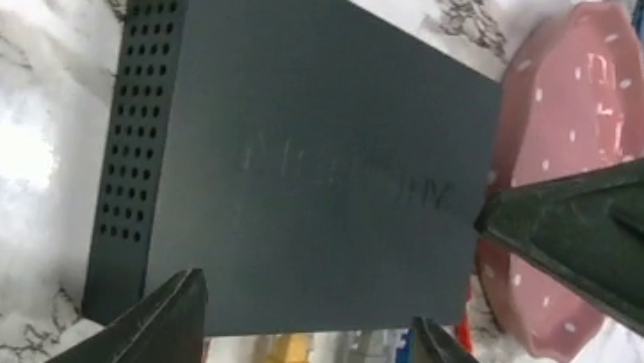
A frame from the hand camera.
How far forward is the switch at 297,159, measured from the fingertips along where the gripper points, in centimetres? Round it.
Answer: roughly 6 cm
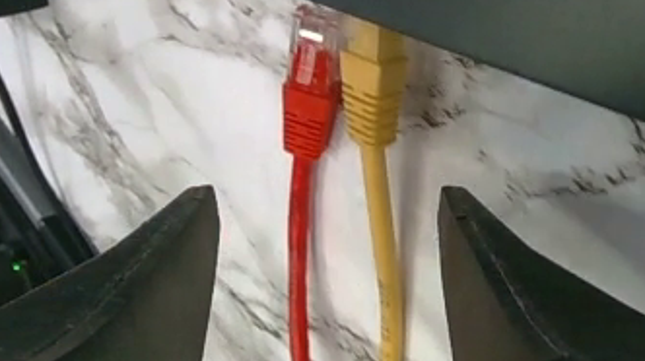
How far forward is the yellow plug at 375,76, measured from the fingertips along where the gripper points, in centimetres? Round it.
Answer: roughly 3 cm
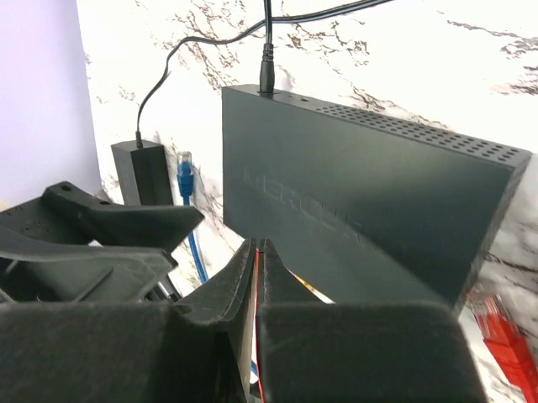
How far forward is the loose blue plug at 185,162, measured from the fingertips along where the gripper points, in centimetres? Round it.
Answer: roughly 15 cm
